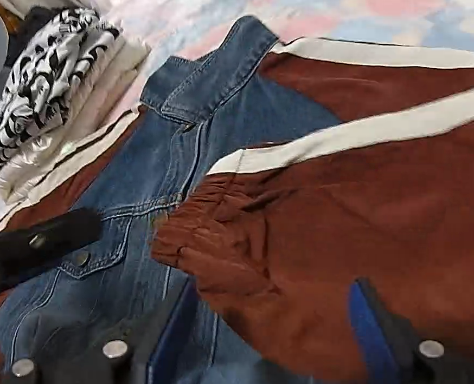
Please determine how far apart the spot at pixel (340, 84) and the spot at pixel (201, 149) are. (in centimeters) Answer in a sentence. It comes to 13.3 cm.
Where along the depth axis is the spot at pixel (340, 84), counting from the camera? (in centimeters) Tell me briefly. Maybe 25.8 cm.
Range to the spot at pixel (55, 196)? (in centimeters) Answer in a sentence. I'd estimate 40.6 cm.
